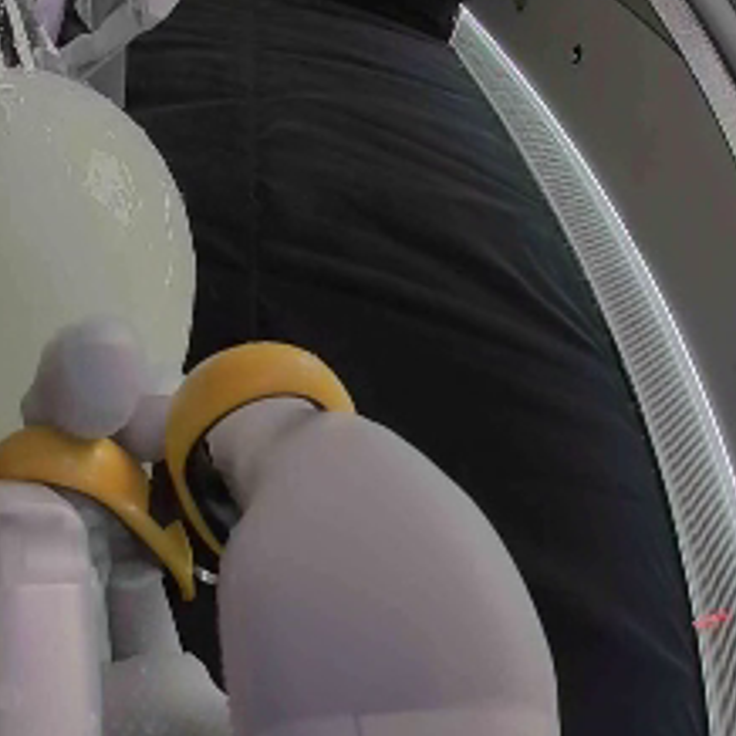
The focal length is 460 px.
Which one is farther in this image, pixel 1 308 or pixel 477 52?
pixel 477 52

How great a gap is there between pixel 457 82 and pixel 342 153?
4.312 ft

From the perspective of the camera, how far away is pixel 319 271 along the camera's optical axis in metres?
1.117

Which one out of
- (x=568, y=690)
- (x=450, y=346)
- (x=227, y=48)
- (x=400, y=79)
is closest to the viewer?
(x=568, y=690)

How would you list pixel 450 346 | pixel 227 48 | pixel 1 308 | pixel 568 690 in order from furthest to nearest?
pixel 227 48 → pixel 450 346 → pixel 568 690 → pixel 1 308

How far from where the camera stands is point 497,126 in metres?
2.303

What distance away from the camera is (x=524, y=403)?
4.159 ft

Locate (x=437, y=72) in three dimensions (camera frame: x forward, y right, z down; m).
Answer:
(2.357, 0.444, -1.241)

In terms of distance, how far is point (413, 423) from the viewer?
102.8cm

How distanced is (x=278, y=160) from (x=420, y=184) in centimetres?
52.2

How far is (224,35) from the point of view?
163.9 cm

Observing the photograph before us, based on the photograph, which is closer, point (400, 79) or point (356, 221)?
point (356, 221)

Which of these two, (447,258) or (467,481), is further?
(447,258)

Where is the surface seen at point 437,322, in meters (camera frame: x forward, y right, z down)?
(1.241, 0.185, -0.096)

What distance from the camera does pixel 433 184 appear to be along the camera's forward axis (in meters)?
1.624

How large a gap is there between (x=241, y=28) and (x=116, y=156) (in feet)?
6.409

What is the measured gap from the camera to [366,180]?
1.437 m

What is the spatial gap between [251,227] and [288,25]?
1.309 metres

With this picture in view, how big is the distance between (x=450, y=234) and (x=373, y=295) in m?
0.464

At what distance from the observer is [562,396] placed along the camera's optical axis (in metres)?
1.373

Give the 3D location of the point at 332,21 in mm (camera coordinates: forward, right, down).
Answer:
(2170, -75, -1418)

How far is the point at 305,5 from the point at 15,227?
2.555 metres

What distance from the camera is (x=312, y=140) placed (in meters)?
1.431
